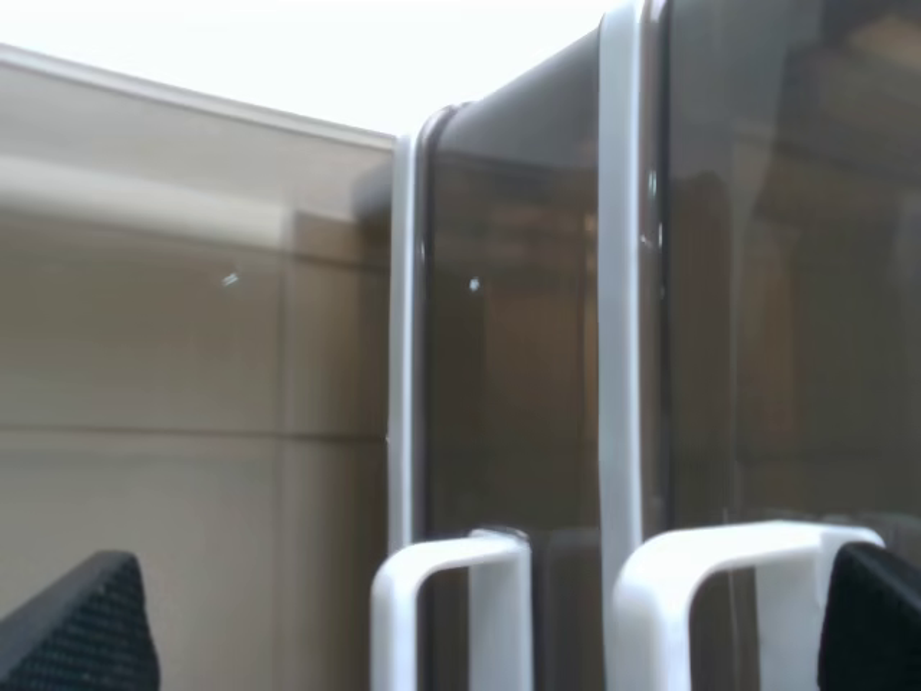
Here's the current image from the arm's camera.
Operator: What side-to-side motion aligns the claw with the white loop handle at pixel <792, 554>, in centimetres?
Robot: 4.8 centimetres to the right.
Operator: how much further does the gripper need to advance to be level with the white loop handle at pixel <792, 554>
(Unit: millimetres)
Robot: 16 millimetres.
